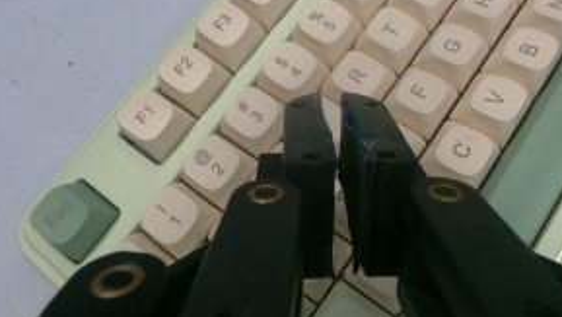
**Based on this photo, what's the distance between point (384, 32) and point (98, 148), in centimeters? Say it as you would aloud.**
ten centimetres

**So is point (98, 148) further from the camera than 30 centimetres, would you say? (Y/N)**
N

**What's the as-the-crow-flies distance from point (535, 88) to point (259, 137), in centimeters? Say it as you would aloud.**
eight centimetres

**I want to know how far point (109, 214) is from the camera. Give it in centimeters. Say it as you would aloud.**
thirteen centimetres

**Point (535, 88) is less than 8 centimetres from camera, true? (Y/N)**
N

